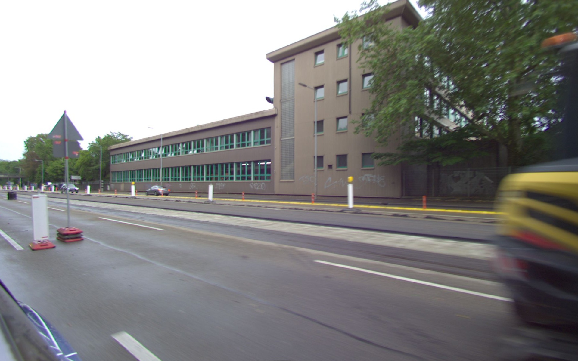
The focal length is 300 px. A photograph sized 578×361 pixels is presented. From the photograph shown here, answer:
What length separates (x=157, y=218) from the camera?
1369 cm

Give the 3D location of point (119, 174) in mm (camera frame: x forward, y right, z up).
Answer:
(69181, -38049, 1038)

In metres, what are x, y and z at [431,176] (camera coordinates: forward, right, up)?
(26.40, 12.96, 0.23)

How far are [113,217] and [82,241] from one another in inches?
264

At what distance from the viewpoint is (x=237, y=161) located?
133 feet

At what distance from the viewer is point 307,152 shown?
3269 centimetres

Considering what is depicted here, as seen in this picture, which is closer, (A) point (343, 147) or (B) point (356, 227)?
(B) point (356, 227)

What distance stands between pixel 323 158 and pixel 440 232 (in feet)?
77.6

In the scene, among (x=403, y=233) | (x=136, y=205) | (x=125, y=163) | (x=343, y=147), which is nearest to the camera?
(x=403, y=233)

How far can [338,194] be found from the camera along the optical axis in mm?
30027

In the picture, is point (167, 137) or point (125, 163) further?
point (125, 163)

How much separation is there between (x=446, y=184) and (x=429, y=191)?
71.1 inches

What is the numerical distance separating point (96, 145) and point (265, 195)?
63.3m

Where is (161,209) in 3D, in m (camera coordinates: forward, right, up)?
(18.24, -7.47, -1.77)

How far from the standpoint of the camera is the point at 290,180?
34.5m

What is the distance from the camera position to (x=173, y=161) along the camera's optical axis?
52.1 metres

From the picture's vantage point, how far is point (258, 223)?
11.4m

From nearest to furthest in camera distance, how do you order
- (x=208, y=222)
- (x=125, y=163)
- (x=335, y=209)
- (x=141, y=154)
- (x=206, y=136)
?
1. (x=208, y=222)
2. (x=335, y=209)
3. (x=206, y=136)
4. (x=141, y=154)
5. (x=125, y=163)

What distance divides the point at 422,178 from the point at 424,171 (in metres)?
0.64

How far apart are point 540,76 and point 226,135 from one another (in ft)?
136

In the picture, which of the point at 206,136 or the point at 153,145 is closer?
the point at 206,136

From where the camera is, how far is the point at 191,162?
159 feet

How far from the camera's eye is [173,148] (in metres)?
52.4
